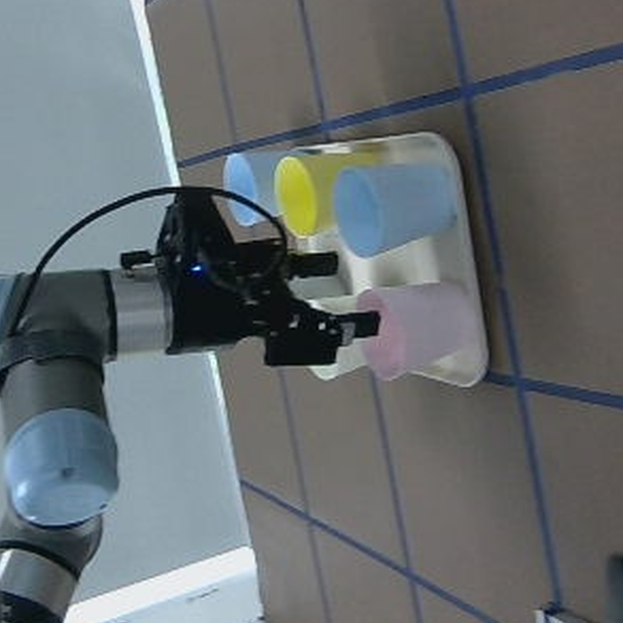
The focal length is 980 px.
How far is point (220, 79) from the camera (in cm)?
123.2
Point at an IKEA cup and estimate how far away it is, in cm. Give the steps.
Position in the image: (428, 322)
Edges: (404, 286), (428, 365)
Size in the image = sqrt((428 - 404)^2 + (365 - 286)^2) = 83 px
Actual size: about 6.9 cm
Depth = focal length * actual size / size in the image = 980 * 6.9 / 83 = 81.5 cm
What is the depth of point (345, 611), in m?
1.203
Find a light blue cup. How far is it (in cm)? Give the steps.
Position in the image: (392, 205)
Edges: (335, 216), (453, 198)
Size in the image = sqrt((453 - 335)^2 + (216 - 198)^2) = 119 px
Actual size: about 9.9 cm
Depth = focal length * actual size / size in the image = 980 * 9.9 / 119 = 81.5 cm
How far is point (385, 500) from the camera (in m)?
1.049
